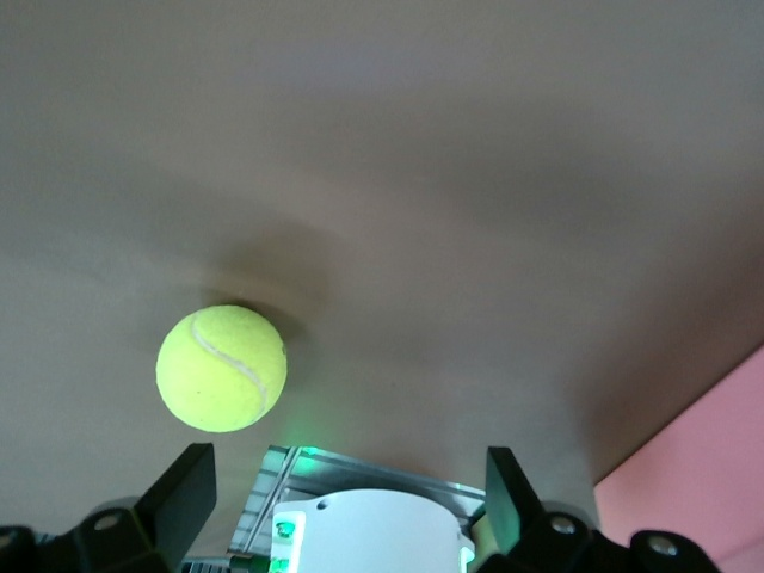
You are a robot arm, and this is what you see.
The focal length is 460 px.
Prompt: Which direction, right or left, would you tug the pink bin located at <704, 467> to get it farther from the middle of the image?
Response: right

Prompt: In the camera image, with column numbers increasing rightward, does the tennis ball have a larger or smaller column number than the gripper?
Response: smaller

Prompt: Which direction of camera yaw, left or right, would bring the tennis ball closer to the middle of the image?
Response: left

